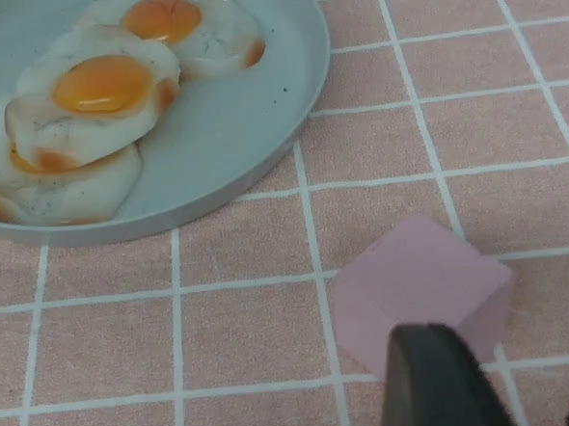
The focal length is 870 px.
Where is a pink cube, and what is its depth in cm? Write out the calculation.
Pixel: (421, 279)
Opposite edges: (349, 264), (492, 352)
Span in the image = √((492 - 349)² + (352 - 264)²) = 168 px
Physical span ≈ 4.8 cm
Distance from the camera = focal length · physical span / span in the image = 870 · 4.8 / 168 = 24.9 cm
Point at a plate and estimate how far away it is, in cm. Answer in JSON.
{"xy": [225, 134], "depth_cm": 34.1}
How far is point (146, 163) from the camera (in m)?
0.337
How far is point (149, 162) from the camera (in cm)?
33.6
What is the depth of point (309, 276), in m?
0.288
